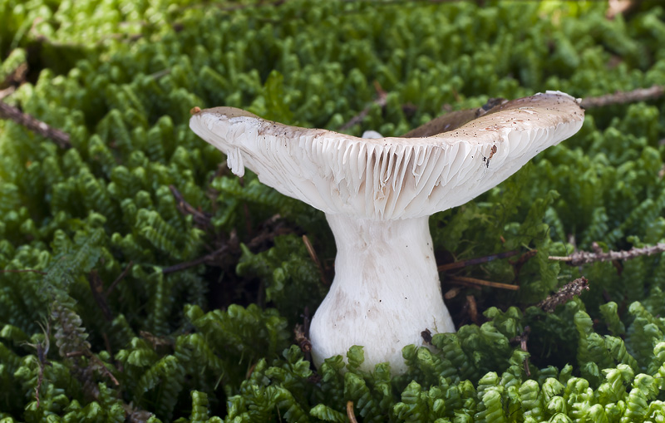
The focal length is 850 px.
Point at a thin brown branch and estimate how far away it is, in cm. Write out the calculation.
Pixel: (475, 261)
Edge pixels: (436, 268), (519, 252)
Size in the image = √((519 - 436)² + (268 - 252)²) = 85 px
Actual size ≈ 2.3 cm
Depth = focal length · actual size / size in the image = 850 · 2.3 / 85 = 23.0 cm
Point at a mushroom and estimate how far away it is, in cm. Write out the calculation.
Pixel: (386, 204)
Edge pixels: (332, 228), (582, 121)
Size in the image = √((582 - 332)² + (228 - 121)²) = 272 px
Actual size ≈ 6.0 cm
Depth = focal length · actual size / size in the image = 850 · 6.0 / 272 = 18.8 cm
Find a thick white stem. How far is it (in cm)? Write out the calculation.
Pixel: (379, 291)
Edge pixels: (364, 367), (401, 219)
Size in the image = √((401 - 364)² + (367 - 219)²) = 153 px
Actual size ≈ 3.7 cm
Depth = focal length · actual size / size in the image = 850 · 3.7 / 153 = 20.6 cm
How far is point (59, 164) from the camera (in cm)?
29.1
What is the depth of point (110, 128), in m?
0.302
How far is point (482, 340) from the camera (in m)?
0.204
